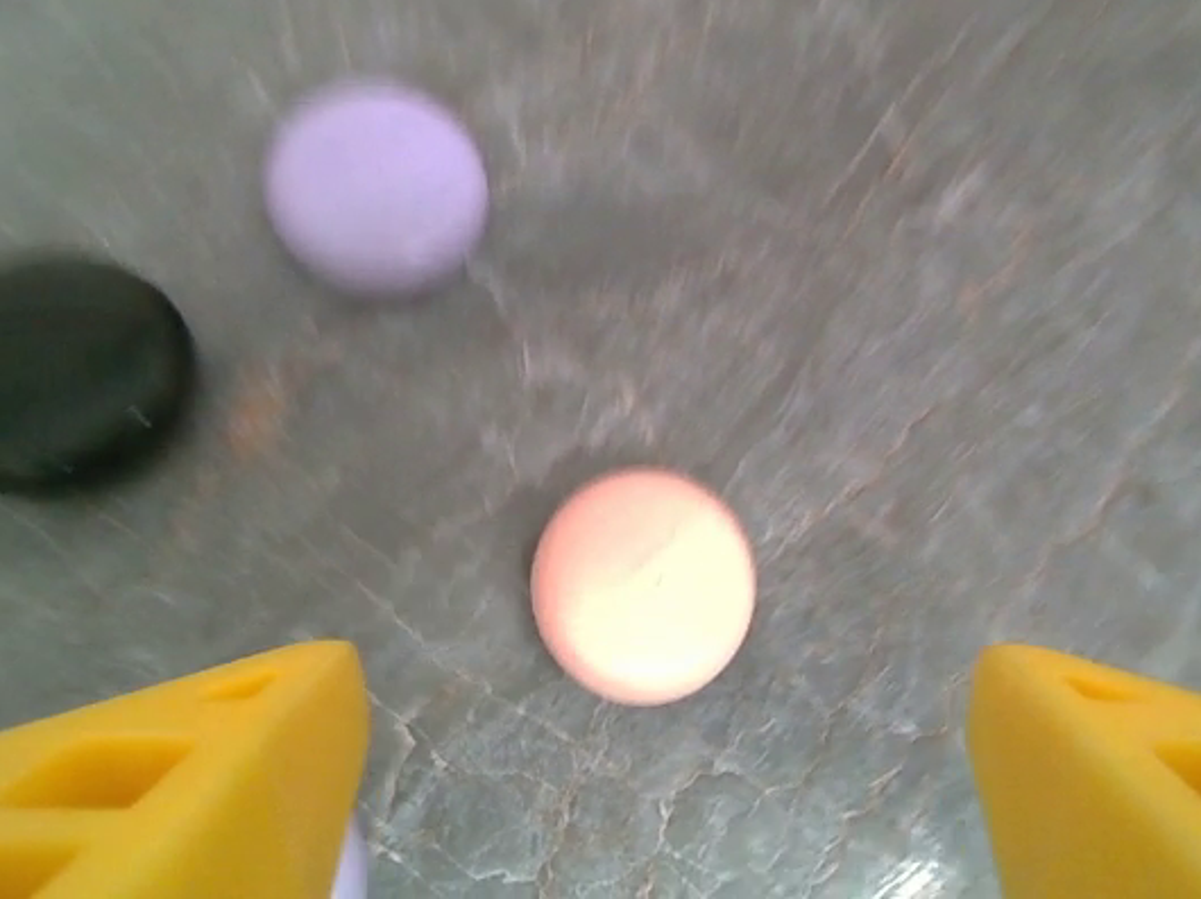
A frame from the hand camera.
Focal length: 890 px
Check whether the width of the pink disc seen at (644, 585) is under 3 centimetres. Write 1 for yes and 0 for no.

0

